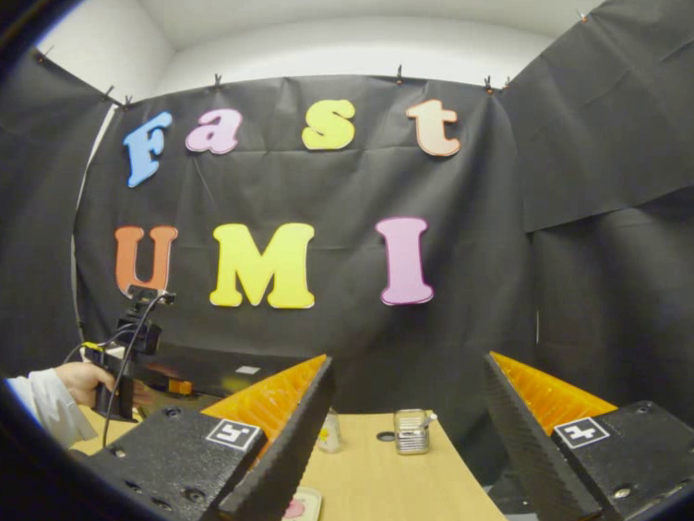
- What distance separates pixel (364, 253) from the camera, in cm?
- It's roughly 97.5 cm from the lens.
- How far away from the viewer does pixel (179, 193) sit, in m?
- Approximately 0.993 m.
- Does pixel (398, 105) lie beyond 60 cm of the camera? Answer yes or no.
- yes
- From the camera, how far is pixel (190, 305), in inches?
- I'd say 37.6 in.
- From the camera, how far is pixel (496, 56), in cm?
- Looks like 124.5 cm.
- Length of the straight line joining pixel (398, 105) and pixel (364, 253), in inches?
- My estimate is 28.3 in.
